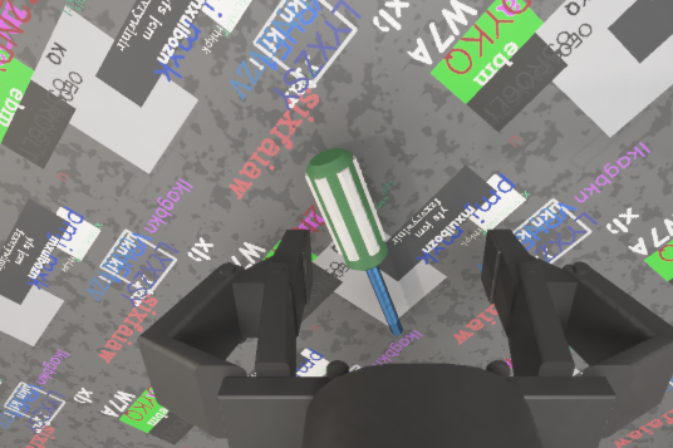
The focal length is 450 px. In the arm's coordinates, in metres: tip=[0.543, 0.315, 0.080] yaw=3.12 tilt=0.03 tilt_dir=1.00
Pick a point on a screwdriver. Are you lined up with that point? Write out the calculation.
Screwdriver: pixel (352, 220)
Where the gripper would land: (391, 171)
Error right in the picture ~ -0.019 m
Error up in the picture ~ -0.014 m
Picture right, in the arm's axes = (cos(yaw), sin(yaw)) = (cos(3.12), sin(3.12)) = (-1.000, 0.022)
Picture up, in the arm's axes = (-sin(yaw), cos(yaw)) = (-0.022, -1.000)
Move = error right * picture right + error up * picture up = -0.019 * (-1.000, 0.022) + (-0.014) * (-0.022, -1.000) = (0.019, 0.014) m
New position = tip + move = (0.543, 0.315) + (0.019, 0.014) = (0.562, 0.329) m
Length of the move = sqrt(0.019**2 + 0.014**2) = 0.024 m
Lined up (within 0.02 m)? 0.024 >= 0.02, so no
